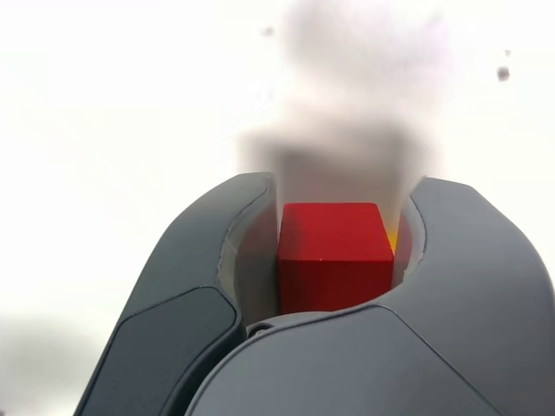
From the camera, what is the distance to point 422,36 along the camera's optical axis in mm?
157

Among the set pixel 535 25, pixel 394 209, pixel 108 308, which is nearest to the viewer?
pixel 535 25

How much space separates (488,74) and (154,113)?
0.540 feet

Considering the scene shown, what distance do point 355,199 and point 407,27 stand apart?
8.8cm

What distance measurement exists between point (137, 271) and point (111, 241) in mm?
27

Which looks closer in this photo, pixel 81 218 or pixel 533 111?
pixel 533 111

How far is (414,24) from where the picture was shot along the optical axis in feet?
0.507

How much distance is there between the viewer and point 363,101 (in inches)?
6.75

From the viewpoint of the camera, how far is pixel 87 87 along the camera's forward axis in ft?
0.576

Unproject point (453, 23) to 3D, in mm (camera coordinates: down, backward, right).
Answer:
(-82, -154, 78)

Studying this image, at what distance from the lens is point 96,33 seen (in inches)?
6.43

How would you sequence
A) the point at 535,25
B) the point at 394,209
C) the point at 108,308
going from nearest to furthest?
the point at 535,25, the point at 394,209, the point at 108,308

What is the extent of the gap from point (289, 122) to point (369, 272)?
93 millimetres

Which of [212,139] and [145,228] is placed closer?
[212,139]

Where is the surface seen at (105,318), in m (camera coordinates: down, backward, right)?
(0.082, -0.256, -0.127)

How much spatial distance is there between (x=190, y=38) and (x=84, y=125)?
76 millimetres

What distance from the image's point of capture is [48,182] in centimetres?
20.3

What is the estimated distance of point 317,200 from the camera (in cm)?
19.9

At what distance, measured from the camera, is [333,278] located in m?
0.118

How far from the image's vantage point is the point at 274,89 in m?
0.171

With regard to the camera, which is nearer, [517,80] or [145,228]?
[517,80]

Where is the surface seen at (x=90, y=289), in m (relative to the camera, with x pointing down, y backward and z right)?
(0.058, -0.243, -0.131)

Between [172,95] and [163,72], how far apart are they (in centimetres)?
1.2
